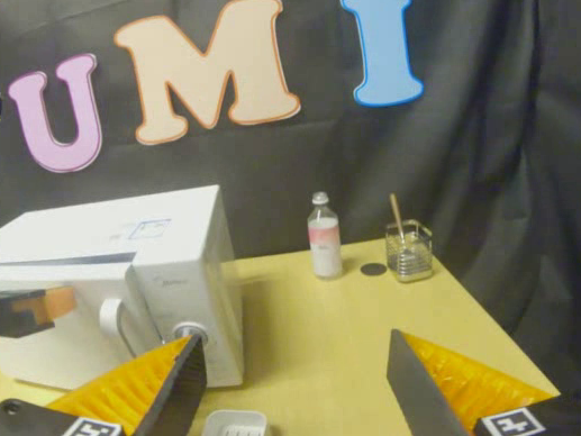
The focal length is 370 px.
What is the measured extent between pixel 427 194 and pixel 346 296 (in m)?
0.344

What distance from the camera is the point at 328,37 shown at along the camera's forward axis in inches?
25.58

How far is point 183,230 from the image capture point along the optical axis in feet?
1.403

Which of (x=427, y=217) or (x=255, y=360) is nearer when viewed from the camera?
(x=255, y=360)

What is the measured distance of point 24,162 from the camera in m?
0.737

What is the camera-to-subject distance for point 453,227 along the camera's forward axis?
33.72 inches

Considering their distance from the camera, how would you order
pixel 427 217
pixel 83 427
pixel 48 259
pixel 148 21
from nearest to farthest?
pixel 83 427 → pixel 48 259 → pixel 148 21 → pixel 427 217

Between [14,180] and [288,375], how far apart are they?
868mm

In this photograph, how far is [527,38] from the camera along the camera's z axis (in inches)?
25.09

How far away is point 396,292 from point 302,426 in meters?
0.353

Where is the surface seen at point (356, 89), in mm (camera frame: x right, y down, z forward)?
(140, -303, 702)

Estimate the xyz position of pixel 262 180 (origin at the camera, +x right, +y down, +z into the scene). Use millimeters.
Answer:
(-61, -92, 781)

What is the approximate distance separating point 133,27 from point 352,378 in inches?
33.04

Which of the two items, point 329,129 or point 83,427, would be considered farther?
point 329,129

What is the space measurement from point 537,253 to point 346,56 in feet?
2.558

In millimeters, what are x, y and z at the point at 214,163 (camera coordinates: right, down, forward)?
(-164, -131, 755)

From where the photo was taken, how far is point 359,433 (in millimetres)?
358

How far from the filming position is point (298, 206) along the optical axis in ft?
2.673

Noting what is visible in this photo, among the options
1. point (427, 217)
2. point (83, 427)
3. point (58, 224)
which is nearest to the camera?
point (83, 427)

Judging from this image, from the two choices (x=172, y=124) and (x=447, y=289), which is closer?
(x=447, y=289)

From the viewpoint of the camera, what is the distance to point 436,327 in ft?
1.742

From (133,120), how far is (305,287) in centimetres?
54.2

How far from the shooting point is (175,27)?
61.8cm
